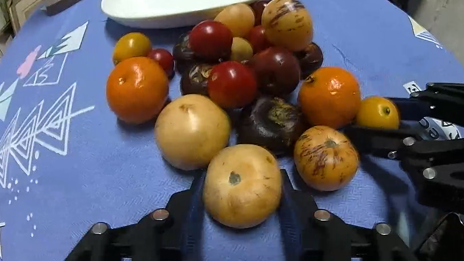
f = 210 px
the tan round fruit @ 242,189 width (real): 3.8 cm
